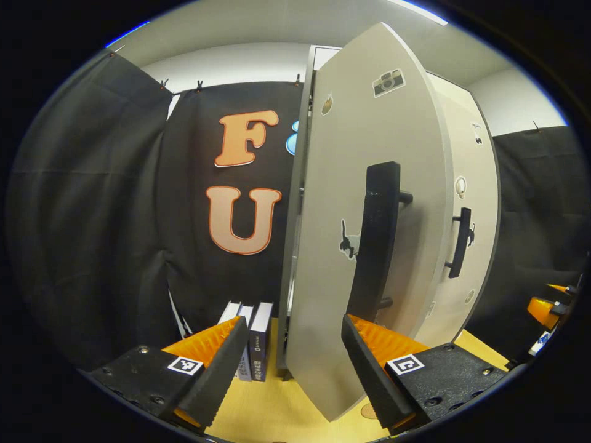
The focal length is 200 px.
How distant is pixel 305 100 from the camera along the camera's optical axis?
0.322 meters

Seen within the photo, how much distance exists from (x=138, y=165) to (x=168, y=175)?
0.506 ft

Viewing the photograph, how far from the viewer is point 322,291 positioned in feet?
0.844

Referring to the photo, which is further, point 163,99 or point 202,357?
point 163,99

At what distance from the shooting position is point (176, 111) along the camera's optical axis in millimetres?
690

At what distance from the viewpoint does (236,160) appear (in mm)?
751

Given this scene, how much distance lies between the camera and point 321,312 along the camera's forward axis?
256 millimetres

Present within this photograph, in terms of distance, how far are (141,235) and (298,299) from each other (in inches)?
26.94

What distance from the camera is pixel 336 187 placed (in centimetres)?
24.3

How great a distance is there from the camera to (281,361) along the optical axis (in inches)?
15.37

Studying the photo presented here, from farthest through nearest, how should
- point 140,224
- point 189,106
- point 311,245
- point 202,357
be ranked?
point 189,106, point 140,224, point 311,245, point 202,357

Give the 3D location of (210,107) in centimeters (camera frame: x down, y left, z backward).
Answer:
(-62.0, 40.8, -72.7)

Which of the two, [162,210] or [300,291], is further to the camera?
[162,210]

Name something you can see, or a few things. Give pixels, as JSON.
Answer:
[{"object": "tall black handle", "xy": [377, 240]}]

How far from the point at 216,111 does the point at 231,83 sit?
22.7 centimetres

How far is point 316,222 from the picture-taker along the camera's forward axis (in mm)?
291

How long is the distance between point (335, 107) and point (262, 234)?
62.6 centimetres

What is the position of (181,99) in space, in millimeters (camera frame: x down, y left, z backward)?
(-713, 587, -699)
